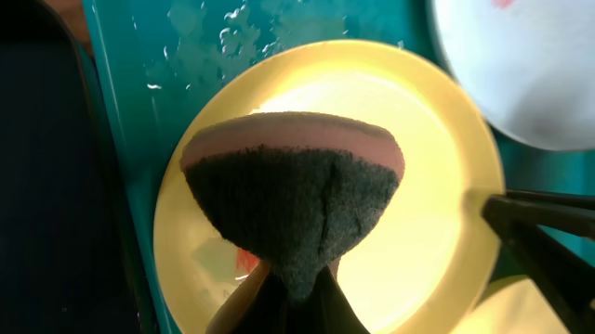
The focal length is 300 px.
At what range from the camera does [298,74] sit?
0.150 m

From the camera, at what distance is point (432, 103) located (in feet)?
0.542

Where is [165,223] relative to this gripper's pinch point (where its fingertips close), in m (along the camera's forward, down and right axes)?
(0.045, -0.008, -0.061)

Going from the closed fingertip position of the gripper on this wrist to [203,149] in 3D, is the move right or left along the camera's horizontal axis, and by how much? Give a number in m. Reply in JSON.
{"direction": "left", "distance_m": 0.021}

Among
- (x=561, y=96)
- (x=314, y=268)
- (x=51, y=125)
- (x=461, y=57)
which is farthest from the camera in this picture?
(x=561, y=96)

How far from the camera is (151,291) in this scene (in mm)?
145

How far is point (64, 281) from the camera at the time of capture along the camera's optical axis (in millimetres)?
143

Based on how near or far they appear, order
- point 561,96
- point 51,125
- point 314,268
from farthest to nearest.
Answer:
1. point 561,96
2. point 51,125
3. point 314,268

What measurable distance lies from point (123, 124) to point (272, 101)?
0.225ft

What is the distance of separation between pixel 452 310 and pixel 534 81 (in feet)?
0.494

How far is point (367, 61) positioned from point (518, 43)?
0.104 m

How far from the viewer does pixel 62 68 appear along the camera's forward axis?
0.130 metres

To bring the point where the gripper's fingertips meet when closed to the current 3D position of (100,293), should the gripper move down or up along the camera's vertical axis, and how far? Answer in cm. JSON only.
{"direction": "down", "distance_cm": 2.8}

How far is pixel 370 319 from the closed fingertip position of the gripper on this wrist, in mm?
116

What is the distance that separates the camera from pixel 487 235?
0.587 ft

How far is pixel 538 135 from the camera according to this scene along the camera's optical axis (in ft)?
0.609

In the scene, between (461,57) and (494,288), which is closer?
(461,57)

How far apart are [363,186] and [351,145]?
0.010 metres

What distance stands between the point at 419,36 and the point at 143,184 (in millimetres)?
165

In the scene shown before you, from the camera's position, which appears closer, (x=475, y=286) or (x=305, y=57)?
(x=305, y=57)

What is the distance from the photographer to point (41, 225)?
13.7cm

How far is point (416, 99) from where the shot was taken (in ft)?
0.545

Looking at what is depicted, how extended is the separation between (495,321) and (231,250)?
0.189 metres

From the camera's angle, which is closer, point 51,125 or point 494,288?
point 51,125

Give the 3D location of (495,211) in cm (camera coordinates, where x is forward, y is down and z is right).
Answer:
(17.1, 2.5, 11.2)

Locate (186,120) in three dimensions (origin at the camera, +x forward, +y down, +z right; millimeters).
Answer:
(147, -23, -55)

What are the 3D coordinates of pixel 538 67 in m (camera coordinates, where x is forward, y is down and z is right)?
(0.186, -0.063, 0.149)
